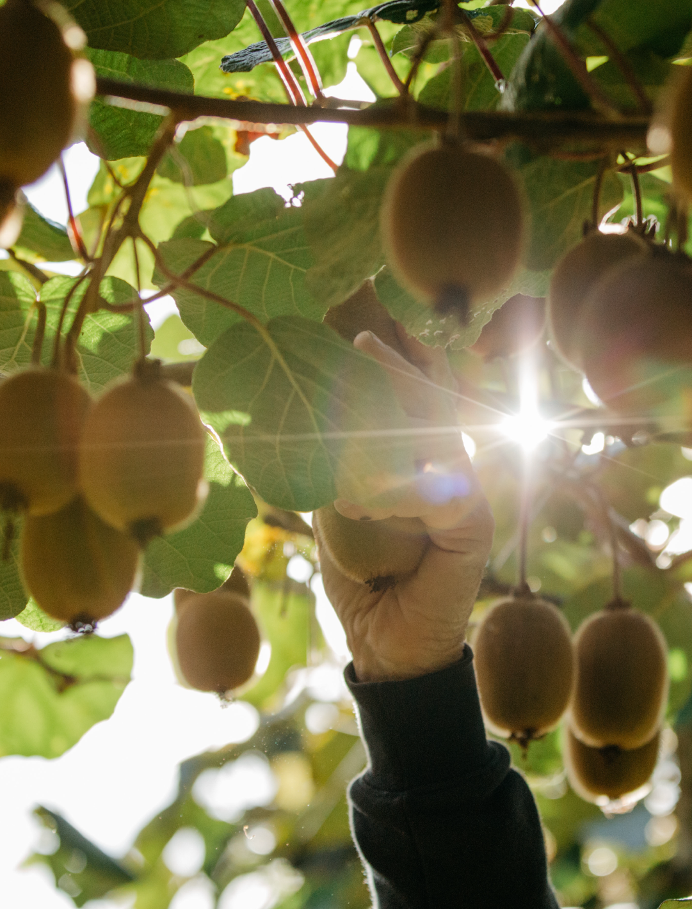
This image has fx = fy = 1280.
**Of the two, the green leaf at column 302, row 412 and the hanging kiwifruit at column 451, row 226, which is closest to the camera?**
The hanging kiwifruit is nearer the lens.

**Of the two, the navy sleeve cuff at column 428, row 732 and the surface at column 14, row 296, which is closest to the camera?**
The surface at column 14, row 296 is nearer the lens.

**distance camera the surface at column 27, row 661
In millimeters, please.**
Depth: 1094 mm.

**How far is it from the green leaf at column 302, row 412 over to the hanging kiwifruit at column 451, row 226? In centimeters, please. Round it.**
My estimate is 14 cm.

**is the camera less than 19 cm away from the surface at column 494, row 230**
no

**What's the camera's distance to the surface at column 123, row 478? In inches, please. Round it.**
I'd say 17 in.

